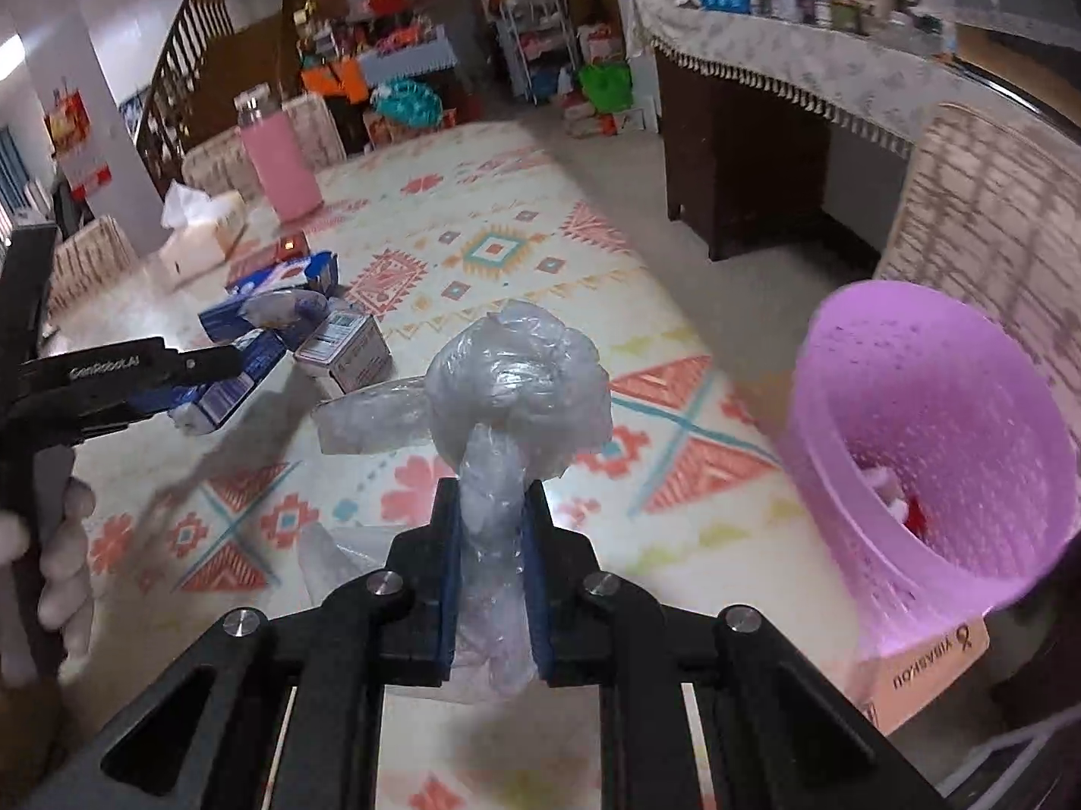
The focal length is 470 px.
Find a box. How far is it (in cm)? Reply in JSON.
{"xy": [346, 356], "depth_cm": 25.9}
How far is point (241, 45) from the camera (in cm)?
298.6
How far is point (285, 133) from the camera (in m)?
0.48
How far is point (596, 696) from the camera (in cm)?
13.4
